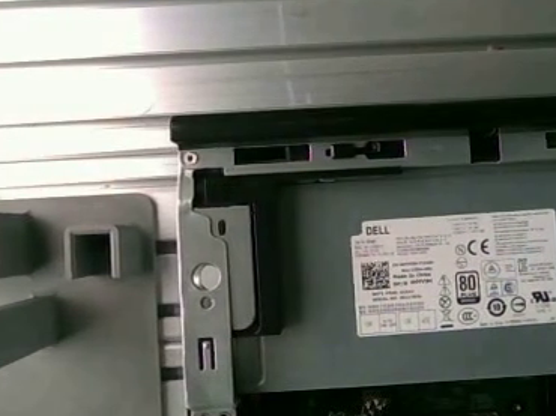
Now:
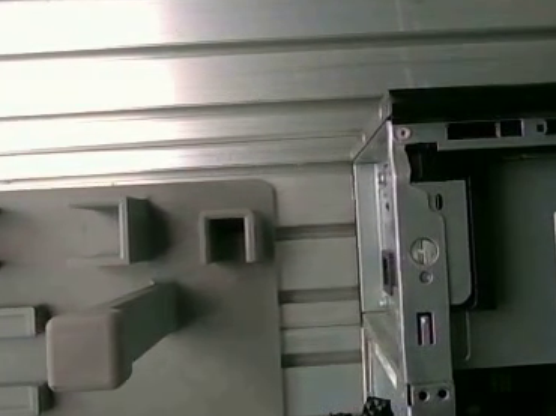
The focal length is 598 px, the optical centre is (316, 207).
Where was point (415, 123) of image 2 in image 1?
[201, 149]
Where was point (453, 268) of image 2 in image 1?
[235, 293]
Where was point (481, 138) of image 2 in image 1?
[269, 163]
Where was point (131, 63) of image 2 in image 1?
[15, 78]
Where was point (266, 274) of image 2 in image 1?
[145, 287]
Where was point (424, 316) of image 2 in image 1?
[206, 341]
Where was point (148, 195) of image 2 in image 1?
[27, 210]
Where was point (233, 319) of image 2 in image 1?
[113, 332]
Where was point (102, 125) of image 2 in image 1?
out of view
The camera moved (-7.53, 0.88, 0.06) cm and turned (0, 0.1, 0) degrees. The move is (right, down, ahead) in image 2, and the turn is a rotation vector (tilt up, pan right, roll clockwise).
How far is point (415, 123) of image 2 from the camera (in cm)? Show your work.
Same point in image 1: (201, 149)
Lens distortion: small
Without the rotation = (201, 149) rotated by (0, -0.1, 0) degrees = (200, 149)
Disparity in x = 200 - 415 = -215 px
Pixels from centre = 200 - 316 = -116 px
Depth = (focal length · move right - pixels from centre · move ahead) / disparity = (598 · (-7.53) - (-116) · 0.06) / (-215) = (-4502.94 - (-6.96)) / (-215) = -4495.98 / (-215) = 20.9 cm
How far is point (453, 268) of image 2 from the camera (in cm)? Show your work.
Same point in image 1: (235, 293)
Lens distortion: small
Without the rotation = (235, 293) rotated by (0, -0.1, 0) degrees = (234, 293)
Disparity in x = 234 - 453 = -219 px
Pixels from centre = 234 - 316 = -82 px
Depth = (focal length · move right - pixels from centre · move ahead) / disparity = (598 · (-7.53) - (-82) · 0.06) / (-219) = (-4502.94 - (-4.92)) / (-219) = -4498.02 / (-219) = 20.5 cm
